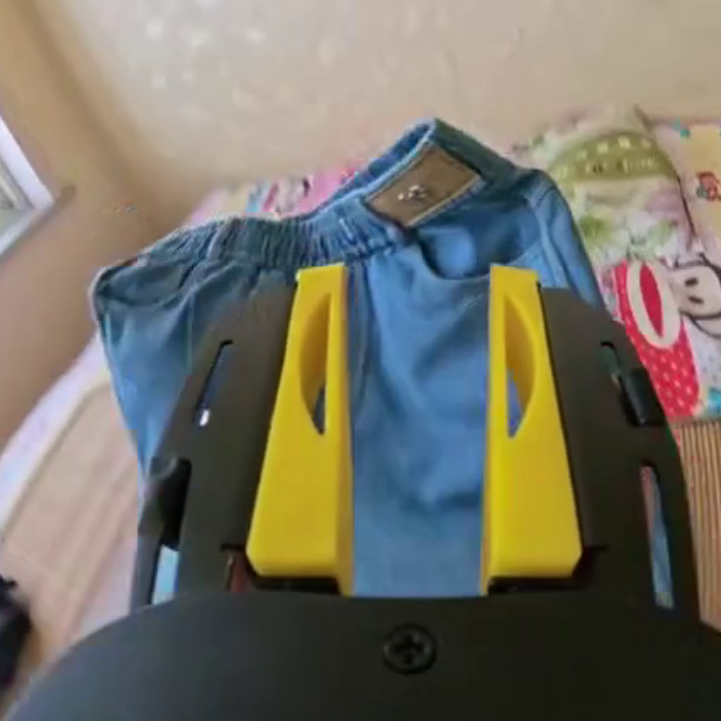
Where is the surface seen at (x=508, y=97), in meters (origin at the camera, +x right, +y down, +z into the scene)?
(0.336, -0.601, 0.950)

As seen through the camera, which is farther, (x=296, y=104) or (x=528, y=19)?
(x=296, y=104)

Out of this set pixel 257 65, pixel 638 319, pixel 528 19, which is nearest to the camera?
pixel 638 319

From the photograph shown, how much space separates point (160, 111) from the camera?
131.4 cm

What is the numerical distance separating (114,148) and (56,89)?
315 millimetres

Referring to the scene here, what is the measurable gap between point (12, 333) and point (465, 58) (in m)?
1.550

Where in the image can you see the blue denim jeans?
(409, 402)

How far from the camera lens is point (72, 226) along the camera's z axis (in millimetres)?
1466

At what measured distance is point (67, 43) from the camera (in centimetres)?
118.4

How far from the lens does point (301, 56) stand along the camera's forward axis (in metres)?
1.034

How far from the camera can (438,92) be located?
3.277 ft

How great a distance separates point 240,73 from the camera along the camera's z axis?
1125mm

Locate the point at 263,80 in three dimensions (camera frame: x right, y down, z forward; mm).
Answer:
(-278, -736, 1124)

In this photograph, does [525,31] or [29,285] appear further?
[29,285]

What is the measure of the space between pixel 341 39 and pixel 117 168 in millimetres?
1061

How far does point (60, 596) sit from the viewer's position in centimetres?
64.5

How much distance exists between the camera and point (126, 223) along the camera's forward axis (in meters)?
1.636

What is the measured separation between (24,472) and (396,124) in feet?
3.896
